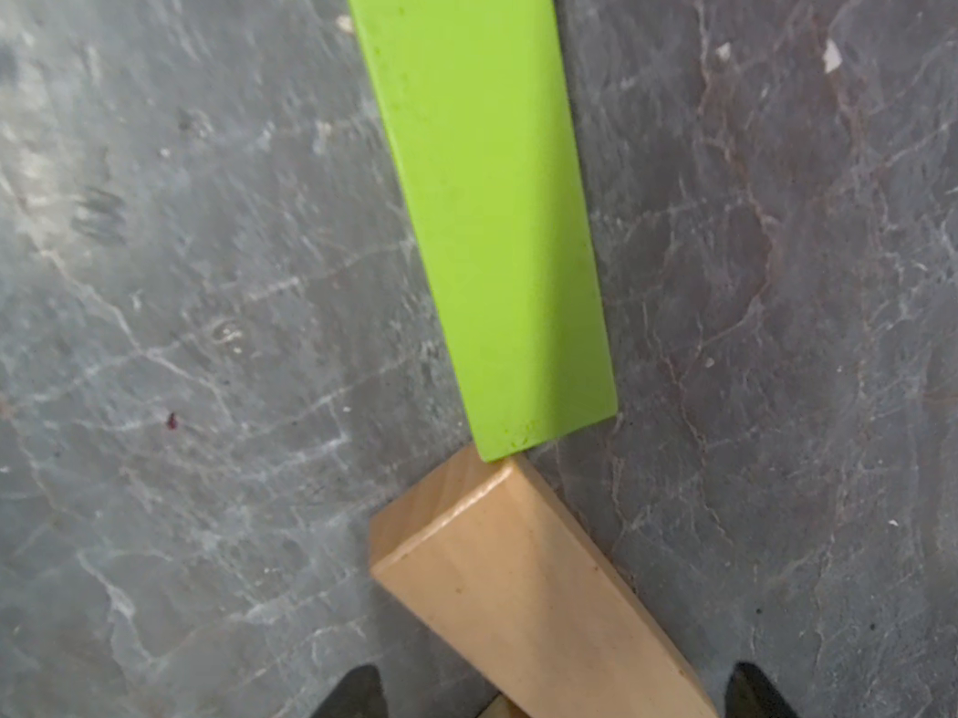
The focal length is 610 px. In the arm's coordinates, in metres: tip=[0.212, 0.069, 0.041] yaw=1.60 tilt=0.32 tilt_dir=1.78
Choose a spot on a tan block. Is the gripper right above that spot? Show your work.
Tan block: at (537, 624)
Spot straight below the gripper: (524, 611)
Offset right in the image ~ 0.002 m
Offset up in the image ~ -0.003 m
Image right, in the arm's axes = (cos(yaw), sin(yaw)) = (cos(1.60), sin(1.60)) = (-0.029, 1.000)
Image up, in the arm's axes = (-sin(yaw), cos(yaw)) = (-1.000, -0.029)
Move = offset right * image right + offset up * image up = 0.002 * (-0.029, 1.000) + (-0.003) * (-1.000, -0.029) = (0.003, 0.002) m
New position = tip + move = (0.212, 0.069) + (0.003, 0.002) = (0.215, 0.071) m
Length of the move = sqrt(0.003**2 + 0.002**2) = 0.004 m
Lined up (within 0.02 m)? 0.004 < 0.02, so yes
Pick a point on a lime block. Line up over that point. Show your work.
Lime block: at (471, 139)
Spot straight below the gripper: (524, 611)
Offset right in the image ~ -0.007 m
Offset up in the image ~ 0.078 m
Image right, in the arm's axes = (cos(yaw), sin(yaw)) = (cos(1.60), sin(1.60)) = (-0.029, 1.000)
Image up, in the arm's axes = (-sin(yaw), cos(yaw)) = (-1.000, -0.029)
Move = offset right * image right + offset up * image up = -0.007 * (-0.029, 1.000) + 0.078 * (-1.000, -0.029) = (-0.078, -0.009) m
New position = tip + move = (0.212, 0.069) + (-0.078, -0.009) = (0.134, 0.060) m
Length of the move = sqrt((-0.078)**2 + (-0.009)**2) = 0.079 m
Lined up before moving (within 0.02 m)? 0.079 >= 0.02, so no
